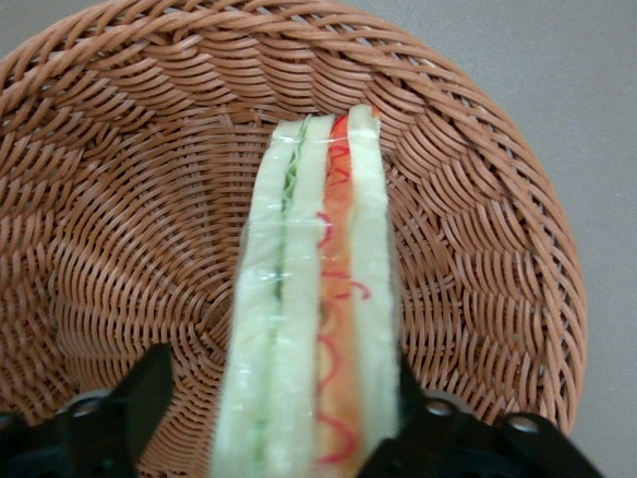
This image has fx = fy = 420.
- the round reddish-brown basket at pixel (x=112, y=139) lateral displacement from the gripper axis: Left 8.2 centimeters.
- lens-to-round reddish-brown basket distance: 20.1 centimeters.
